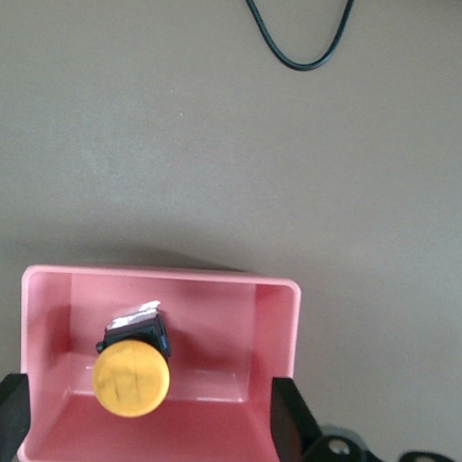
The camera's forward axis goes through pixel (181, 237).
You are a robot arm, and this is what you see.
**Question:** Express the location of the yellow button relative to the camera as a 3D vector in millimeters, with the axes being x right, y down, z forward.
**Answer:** (-25, 66, 203)

